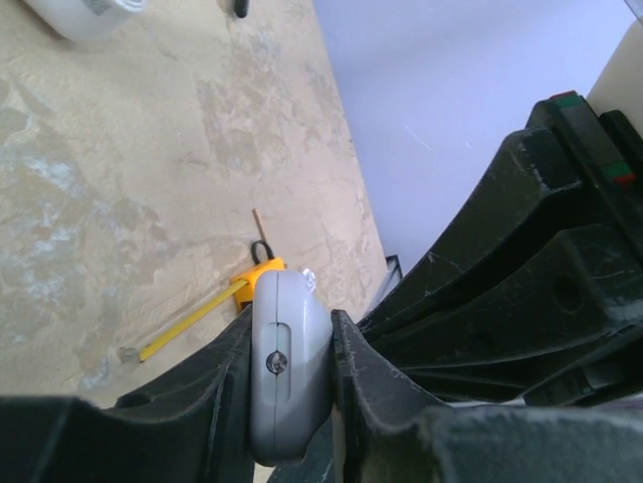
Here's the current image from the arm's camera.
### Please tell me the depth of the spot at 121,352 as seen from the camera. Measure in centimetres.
about 22.3 centimetres

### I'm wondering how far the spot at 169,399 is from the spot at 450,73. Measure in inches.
about 27.4 inches

